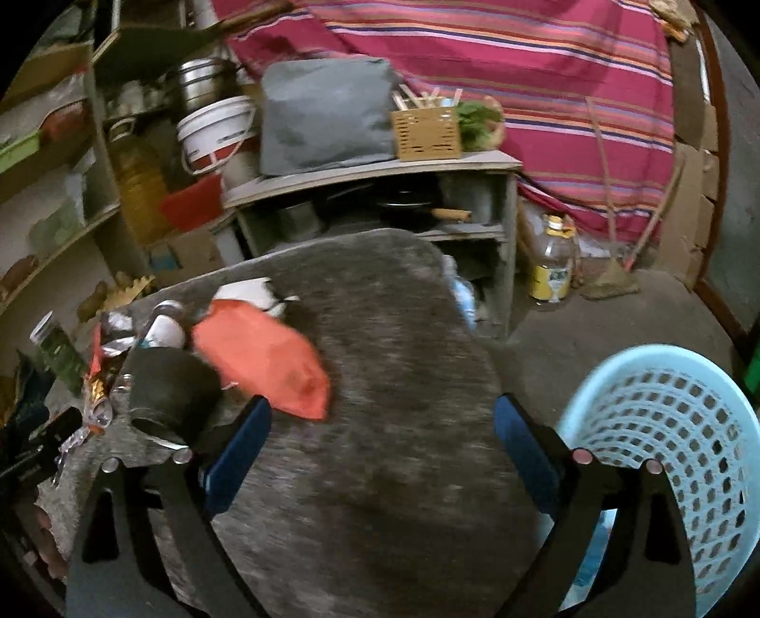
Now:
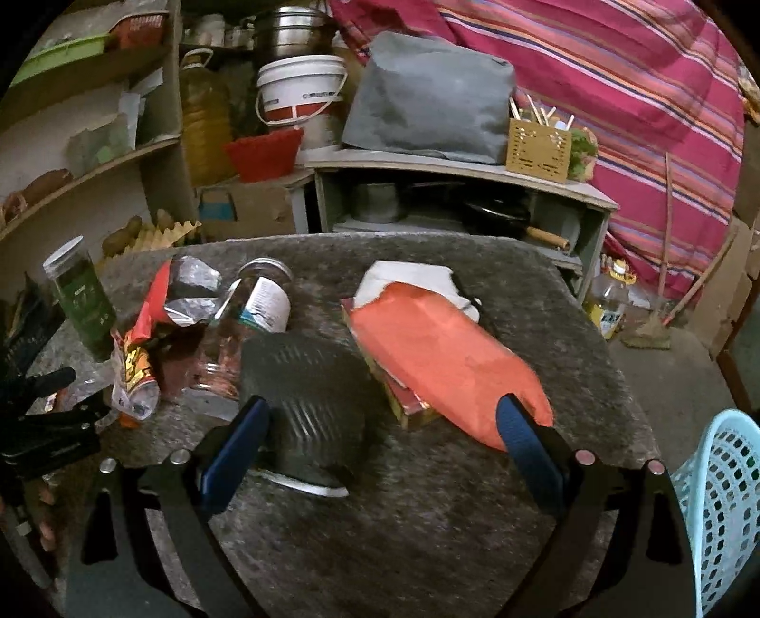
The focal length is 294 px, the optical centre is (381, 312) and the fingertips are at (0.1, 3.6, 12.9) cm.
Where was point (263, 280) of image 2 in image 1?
[160, 316]
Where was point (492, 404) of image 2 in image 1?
[276, 377]
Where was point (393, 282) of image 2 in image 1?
[218, 300]
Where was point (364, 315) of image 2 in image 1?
[201, 328]
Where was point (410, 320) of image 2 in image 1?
[230, 325]
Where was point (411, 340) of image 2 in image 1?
[231, 340]
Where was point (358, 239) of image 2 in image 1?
[245, 266]
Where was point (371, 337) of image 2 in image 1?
[205, 343]
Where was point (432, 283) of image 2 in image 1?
[250, 293]
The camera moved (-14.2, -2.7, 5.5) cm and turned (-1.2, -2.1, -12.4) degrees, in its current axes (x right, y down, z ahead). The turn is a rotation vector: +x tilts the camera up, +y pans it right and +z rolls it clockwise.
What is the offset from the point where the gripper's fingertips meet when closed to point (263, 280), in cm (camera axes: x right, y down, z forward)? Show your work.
Match in image 1: (160, 316)
Lens distortion: too large to triangulate
Depth by eye: about 22.0 cm
Right of the camera: about -9.4 cm
Down from the camera: about -2.5 cm
Offset = (right, down, depth) - fingertips = (-9.4, -2.5, 22.0) - (0.1, 3.6, 12.9) = (-9.5, -6.1, 9.1) cm
Between the fingers? no
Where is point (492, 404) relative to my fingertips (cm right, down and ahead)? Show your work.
Match in image 1: (276, 377)
Lens distortion: too large to triangulate
Depth by eye: about 15.4 cm
Right of the camera: about 6.4 cm
Down from the camera: about 5.3 cm
Offset = (right, down, depth) - fingertips = (6.4, 5.3, 15.4) - (0.1, 3.6, 12.9) = (6.3, 1.7, 2.5) cm
Between the fingers? no
